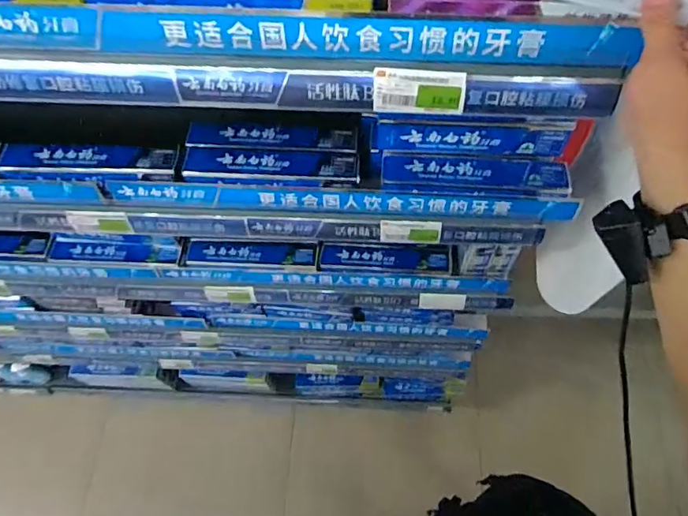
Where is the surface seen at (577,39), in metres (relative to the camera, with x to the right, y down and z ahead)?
(0.196, -0.184, 0.410)

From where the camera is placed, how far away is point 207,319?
1.092 metres

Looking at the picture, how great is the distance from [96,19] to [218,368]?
103.3 cm

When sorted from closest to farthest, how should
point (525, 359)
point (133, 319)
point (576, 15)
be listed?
point (576, 15), point (133, 319), point (525, 359)

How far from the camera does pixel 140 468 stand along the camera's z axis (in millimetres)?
1541

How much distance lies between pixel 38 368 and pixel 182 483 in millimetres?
511

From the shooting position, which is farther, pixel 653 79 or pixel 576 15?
pixel 576 15

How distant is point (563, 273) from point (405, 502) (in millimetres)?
973

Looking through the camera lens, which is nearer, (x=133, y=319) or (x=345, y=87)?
(x=345, y=87)

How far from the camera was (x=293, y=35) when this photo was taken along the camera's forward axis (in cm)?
43.3

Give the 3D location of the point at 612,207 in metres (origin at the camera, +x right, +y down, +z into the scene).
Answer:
(0.217, -0.041, 0.393)

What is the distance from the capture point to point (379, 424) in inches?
57.67

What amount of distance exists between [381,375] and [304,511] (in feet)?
1.589

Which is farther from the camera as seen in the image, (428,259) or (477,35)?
(428,259)

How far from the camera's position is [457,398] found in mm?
1428

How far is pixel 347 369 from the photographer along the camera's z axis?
4.331ft

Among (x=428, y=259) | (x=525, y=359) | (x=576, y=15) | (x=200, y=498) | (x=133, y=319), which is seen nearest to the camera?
(x=576, y=15)

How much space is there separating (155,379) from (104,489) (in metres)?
0.433

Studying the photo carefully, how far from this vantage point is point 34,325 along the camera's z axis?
1.127 meters

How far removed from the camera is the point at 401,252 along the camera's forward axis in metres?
0.825

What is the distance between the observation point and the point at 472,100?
451 millimetres

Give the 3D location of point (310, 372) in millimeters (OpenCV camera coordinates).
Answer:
(-84, 294, 1323)

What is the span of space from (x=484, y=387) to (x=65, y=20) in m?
1.362
